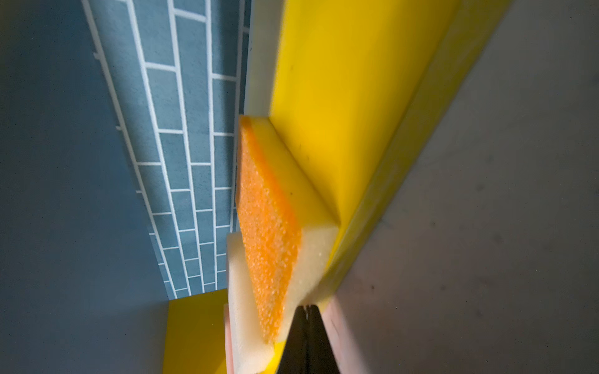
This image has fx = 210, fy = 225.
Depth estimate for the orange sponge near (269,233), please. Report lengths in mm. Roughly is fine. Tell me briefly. Depth: 91 mm.
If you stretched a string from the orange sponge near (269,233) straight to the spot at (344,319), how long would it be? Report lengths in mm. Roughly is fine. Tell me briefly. Roughly 50 mm in a straight line.
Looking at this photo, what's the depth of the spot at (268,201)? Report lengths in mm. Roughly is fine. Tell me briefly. 88 mm, roughly.
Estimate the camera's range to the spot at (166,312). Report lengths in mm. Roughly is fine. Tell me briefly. Its depth is about 365 mm.
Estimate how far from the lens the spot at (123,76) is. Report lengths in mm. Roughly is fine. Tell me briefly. I'd estimate 282 mm.
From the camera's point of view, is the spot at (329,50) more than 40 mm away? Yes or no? Yes.
